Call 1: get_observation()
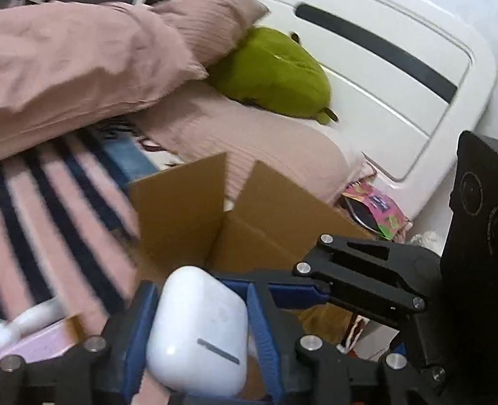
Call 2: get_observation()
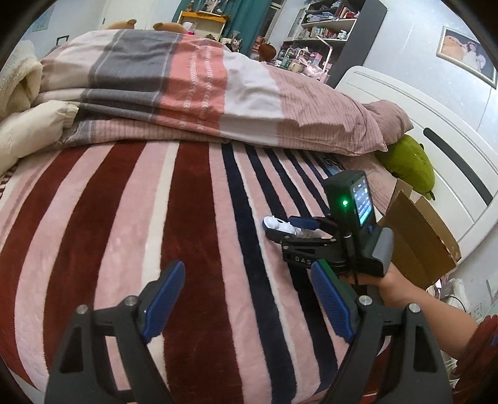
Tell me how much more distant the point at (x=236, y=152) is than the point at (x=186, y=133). 6.2cm
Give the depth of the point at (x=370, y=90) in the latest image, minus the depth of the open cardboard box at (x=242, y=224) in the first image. 59.1cm
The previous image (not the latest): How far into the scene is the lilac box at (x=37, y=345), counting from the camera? 19.6cm
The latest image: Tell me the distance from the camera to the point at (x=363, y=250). 16.6cm
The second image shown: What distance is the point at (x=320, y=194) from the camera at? 46.4cm
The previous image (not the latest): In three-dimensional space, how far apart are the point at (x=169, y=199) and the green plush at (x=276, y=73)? 53.6cm
